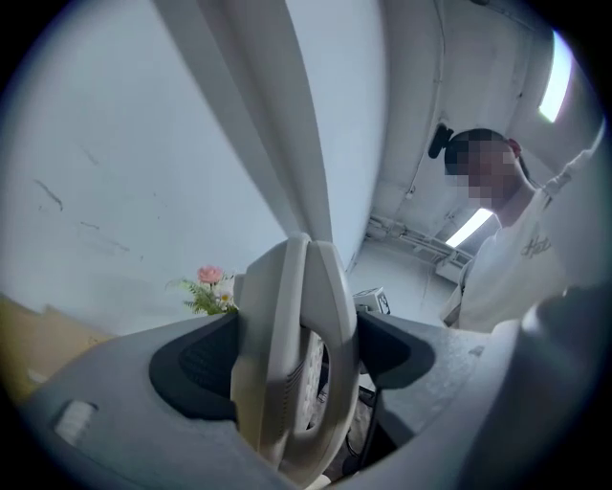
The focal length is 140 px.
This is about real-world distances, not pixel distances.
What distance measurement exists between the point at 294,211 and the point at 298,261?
0.617 metres

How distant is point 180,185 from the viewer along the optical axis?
0.807 feet

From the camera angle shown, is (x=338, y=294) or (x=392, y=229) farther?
(x=392, y=229)

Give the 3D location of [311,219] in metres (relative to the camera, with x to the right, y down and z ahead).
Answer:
(0.034, -0.129, 0.756)

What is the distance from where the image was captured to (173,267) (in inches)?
11.48

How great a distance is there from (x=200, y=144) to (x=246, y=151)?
13.3 centimetres

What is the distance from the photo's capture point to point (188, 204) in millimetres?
280

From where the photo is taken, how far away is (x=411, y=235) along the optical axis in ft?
8.142

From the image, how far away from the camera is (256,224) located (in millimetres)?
501

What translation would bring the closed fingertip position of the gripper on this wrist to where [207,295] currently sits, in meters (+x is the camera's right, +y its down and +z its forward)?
(-0.177, 0.036, 0.105)

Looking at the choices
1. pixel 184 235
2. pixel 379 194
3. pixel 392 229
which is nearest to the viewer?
pixel 184 235

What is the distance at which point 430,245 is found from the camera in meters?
2.376

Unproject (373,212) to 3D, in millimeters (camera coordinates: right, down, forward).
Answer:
(1321, -599, 2591)

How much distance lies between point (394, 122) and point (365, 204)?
3.339ft

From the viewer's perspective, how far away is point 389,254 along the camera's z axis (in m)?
3.111

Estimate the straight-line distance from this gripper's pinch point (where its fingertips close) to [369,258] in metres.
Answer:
3.407

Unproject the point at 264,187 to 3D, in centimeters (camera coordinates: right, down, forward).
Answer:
(-13.7, -19.4, 46.3)

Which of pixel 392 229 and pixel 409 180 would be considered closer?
pixel 409 180

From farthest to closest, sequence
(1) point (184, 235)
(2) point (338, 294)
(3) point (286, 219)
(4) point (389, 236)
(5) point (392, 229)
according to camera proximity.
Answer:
(4) point (389, 236)
(5) point (392, 229)
(3) point (286, 219)
(1) point (184, 235)
(2) point (338, 294)

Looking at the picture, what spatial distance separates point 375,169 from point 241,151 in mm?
1430

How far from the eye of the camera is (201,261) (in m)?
0.361

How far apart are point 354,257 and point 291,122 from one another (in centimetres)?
258.8

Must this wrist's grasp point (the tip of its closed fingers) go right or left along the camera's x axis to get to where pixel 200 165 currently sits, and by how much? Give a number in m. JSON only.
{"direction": "left", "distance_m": 0.249}

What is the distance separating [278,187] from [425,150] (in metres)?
1.865

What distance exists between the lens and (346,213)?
88.2cm

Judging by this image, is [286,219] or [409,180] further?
[409,180]

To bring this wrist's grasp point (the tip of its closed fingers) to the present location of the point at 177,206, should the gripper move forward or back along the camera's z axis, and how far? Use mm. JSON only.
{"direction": "forward", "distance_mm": 148}
